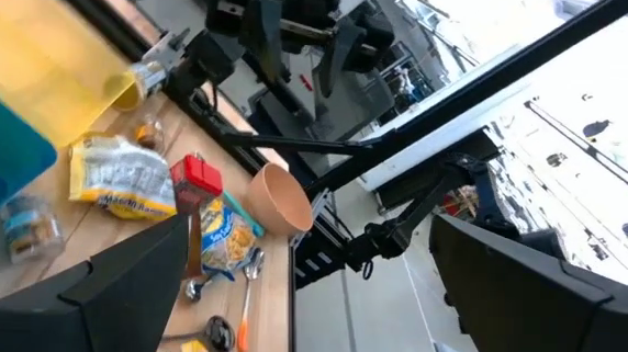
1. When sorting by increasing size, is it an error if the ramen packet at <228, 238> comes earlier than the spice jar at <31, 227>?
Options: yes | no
yes
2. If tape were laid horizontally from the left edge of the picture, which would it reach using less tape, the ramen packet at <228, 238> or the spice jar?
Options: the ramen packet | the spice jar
the spice jar
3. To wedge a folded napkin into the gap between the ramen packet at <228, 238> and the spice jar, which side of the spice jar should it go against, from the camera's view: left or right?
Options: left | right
right
